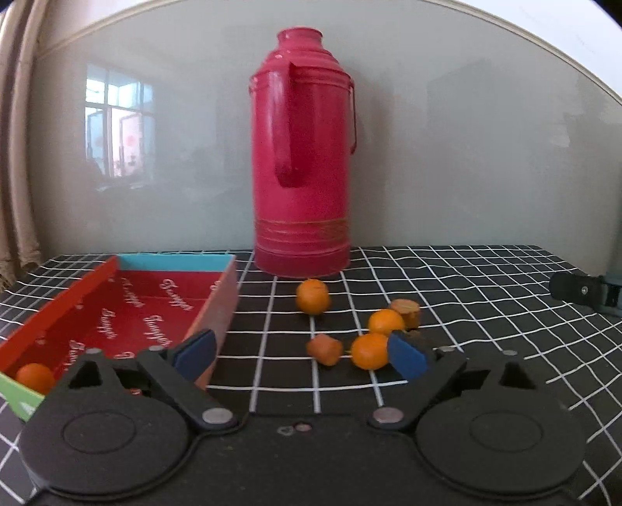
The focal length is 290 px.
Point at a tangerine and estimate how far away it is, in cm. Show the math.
Position in the image: (311, 292)
Edge pixels: (313, 278), (313, 315)
Size in the image = 315 - 278 = 37 px
Actual size ~ 3.7 cm
Depth = focal length * actual size / size in the image = 290 * 3.7 / 37 = 29.0 cm
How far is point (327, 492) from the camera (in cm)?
3.8
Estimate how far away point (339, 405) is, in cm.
18.8
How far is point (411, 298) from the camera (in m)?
0.34
